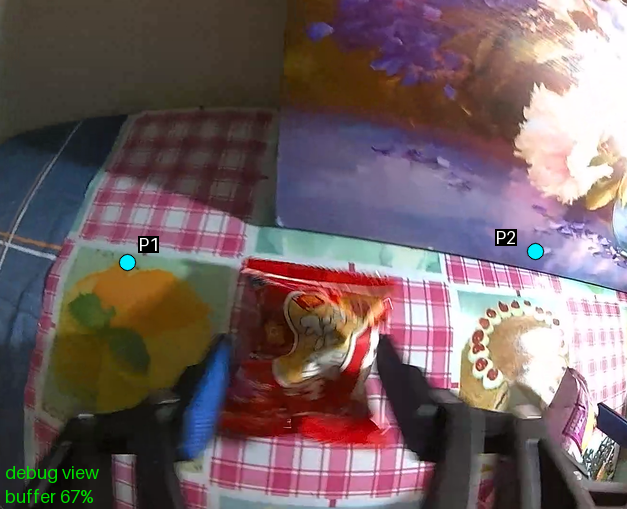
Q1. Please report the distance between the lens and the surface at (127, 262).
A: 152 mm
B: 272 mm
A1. A

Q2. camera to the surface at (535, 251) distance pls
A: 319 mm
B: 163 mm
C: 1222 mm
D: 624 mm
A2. B

